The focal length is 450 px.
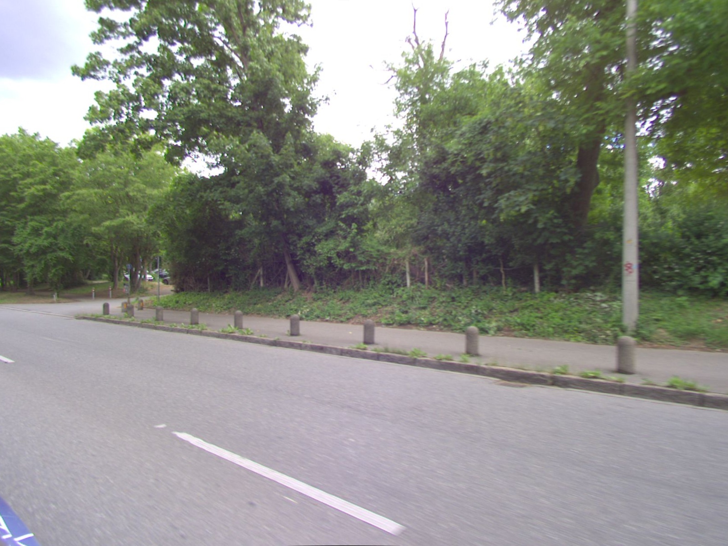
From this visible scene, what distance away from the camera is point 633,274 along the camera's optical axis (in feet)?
32.7

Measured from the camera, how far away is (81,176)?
35054mm

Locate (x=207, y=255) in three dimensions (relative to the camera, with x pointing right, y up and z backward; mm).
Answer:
(-7582, 812, -21642)

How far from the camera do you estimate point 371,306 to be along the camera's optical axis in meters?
15.5

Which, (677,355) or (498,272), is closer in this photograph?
(677,355)

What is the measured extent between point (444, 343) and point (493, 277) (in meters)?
4.80

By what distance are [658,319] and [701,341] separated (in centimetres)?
101

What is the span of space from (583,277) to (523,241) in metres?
1.83

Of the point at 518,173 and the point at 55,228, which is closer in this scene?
the point at 518,173

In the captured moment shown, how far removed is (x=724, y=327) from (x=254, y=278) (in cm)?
1757

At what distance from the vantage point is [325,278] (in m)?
18.4

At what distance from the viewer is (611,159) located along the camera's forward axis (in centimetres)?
1405

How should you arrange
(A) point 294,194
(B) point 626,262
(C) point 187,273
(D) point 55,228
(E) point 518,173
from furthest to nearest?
(D) point 55,228
(C) point 187,273
(A) point 294,194
(E) point 518,173
(B) point 626,262

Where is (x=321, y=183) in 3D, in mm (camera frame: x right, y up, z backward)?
(-1705, 3500, -18209)

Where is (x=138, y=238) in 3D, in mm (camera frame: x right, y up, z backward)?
(-18564, 2767, -36668)

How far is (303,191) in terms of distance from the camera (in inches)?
708

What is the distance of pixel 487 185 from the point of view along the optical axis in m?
13.8

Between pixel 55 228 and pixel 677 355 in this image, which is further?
pixel 55 228

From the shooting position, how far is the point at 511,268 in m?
15.6

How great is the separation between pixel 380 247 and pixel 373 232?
116 inches

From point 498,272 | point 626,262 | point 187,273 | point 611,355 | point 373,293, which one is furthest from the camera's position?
point 187,273

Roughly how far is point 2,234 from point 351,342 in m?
40.5

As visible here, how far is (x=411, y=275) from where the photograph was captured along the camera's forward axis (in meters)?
15.9
